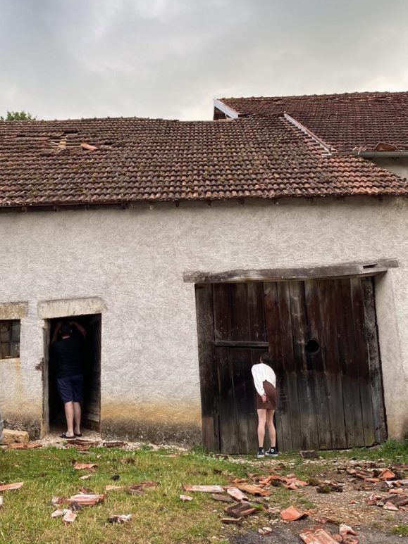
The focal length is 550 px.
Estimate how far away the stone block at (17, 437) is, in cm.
775.8
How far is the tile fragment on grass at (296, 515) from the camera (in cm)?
500.4
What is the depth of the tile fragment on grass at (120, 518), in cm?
453.1
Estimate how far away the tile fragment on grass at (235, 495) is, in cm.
545.3
